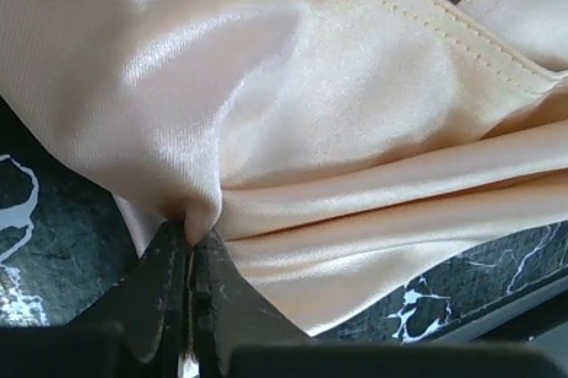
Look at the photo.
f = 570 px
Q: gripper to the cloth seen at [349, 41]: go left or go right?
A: right
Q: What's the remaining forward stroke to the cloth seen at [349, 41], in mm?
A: 28 mm
